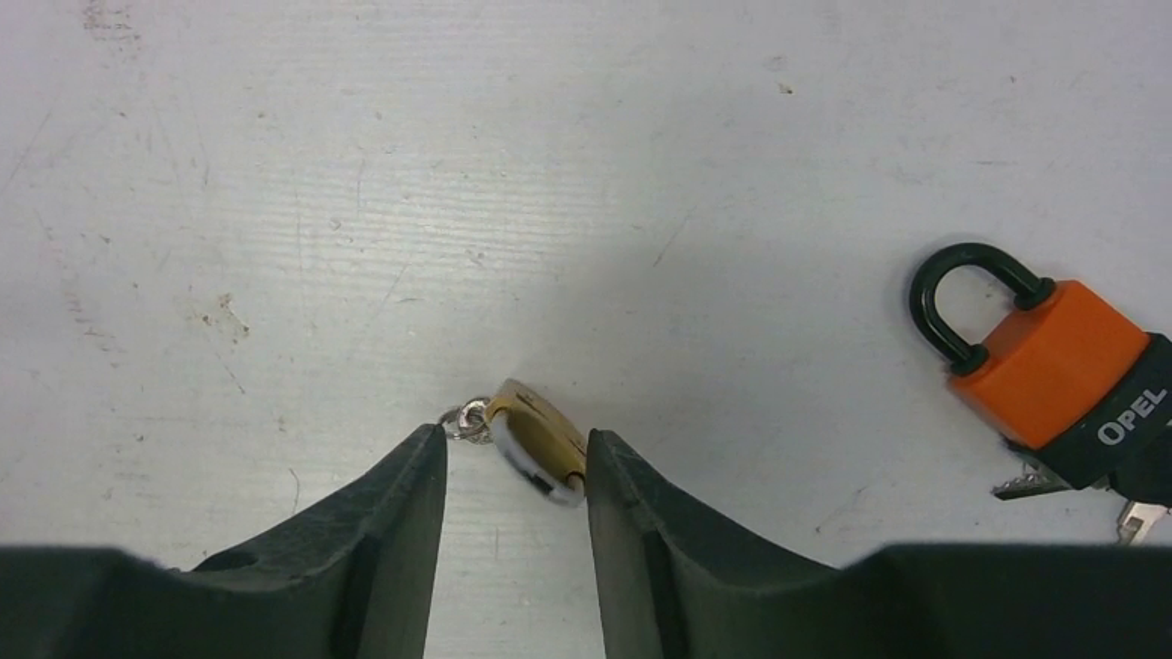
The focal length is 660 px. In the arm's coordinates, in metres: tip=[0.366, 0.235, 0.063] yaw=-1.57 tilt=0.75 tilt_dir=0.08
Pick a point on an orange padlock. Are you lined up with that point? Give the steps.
Orange padlock: at (1047, 362)
Going straight down, the gripper lands at: (527, 402)
Offset right in the picture ≈ 0.144 m
Offset up in the picture ≈ 0.016 m
Picture right, in the arm's axes = (cos(yaw), sin(yaw)) = (cos(-1.57), sin(-1.57)) = (0.001, -1.000)
Picture up, in the arm's axes = (-sin(yaw), cos(yaw)) = (1.000, 0.001)
Move = offset right × picture right + offset up × picture up = 0.144 × (0.001, -1.000) + 0.016 × (1.000, 0.001) = (0.016, -0.144) m
Goal = tip + move = (0.366, 0.235) + (0.016, -0.144) = (0.382, 0.091) m
Distance to move = √(0.016² + (-0.144)²) = 0.145 m
Lined up (within 0.02 m)? 0.145 ≥ 0.02, so no
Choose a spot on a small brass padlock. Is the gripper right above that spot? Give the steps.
Small brass padlock: at (539, 435)
Going straight down, the gripper lands at: (527, 402)
Offset right in the picture ≈ 0.004 m
Offset up in the picture ≈ -0.009 m
Picture right, in the arm's axes = (cos(yaw), sin(yaw)) = (cos(-1.57), sin(-1.57)) = (0.001, -1.000)
Picture up, in the arm's axes = (-sin(yaw), cos(yaw)) = (1.000, 0.001)
Move = offset right × picture right + offset up × picture up = 0.004 × (0.001, -1.000) + (-0.009) × (1.000, 0.001) = (-0.009, -0.004) m
Goal = tip + move = (0.366, 0.235) + (-0.009, -0.004) = (0.357, 0.231) m
Distance to move = √((-0.009)² + (-0.004)²) = 0.010 m
Lined up (within 0.02 m)? 0.010 < 0.02, so yes
